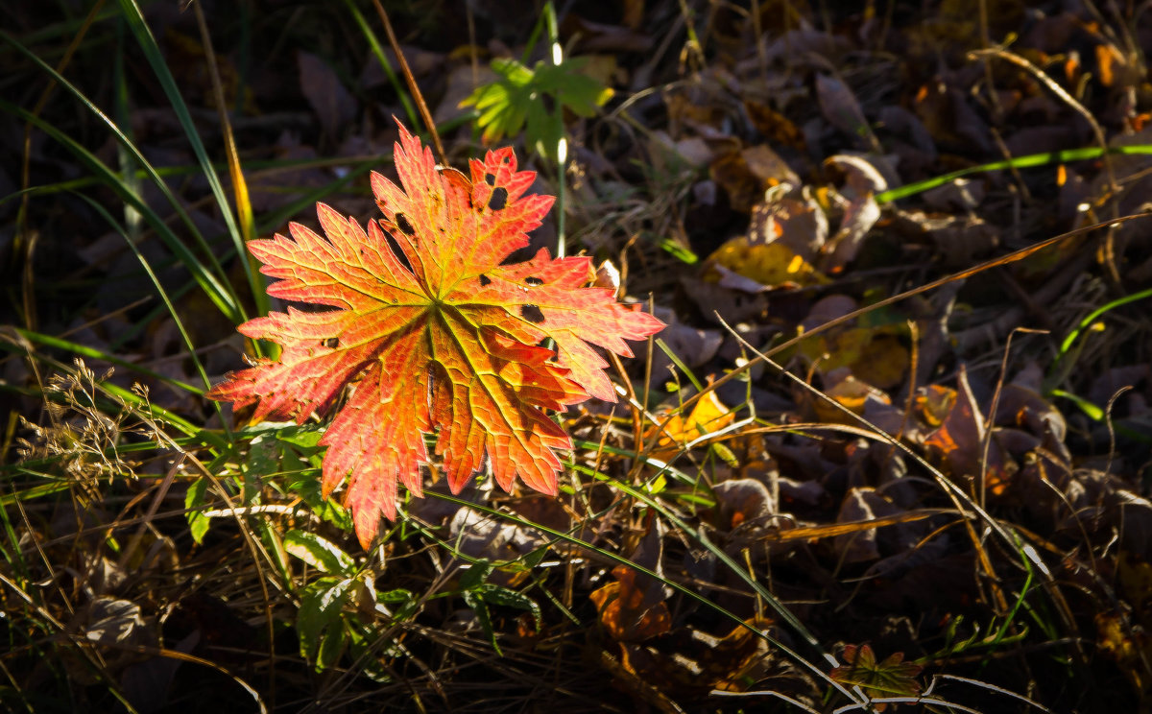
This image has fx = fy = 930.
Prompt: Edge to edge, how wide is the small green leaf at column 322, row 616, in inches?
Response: Roughly 0.4 inches

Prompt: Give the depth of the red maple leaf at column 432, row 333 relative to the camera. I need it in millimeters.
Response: Roughly 216 millimeters

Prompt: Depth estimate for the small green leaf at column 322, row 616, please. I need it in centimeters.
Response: Roughly 21.8 centimeters

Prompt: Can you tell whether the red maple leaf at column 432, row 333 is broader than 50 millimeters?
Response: Yes

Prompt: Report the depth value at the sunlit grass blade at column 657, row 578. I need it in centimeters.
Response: Roughly 21.7 centimeters

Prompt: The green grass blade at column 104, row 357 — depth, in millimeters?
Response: Roughly 275 millimeters

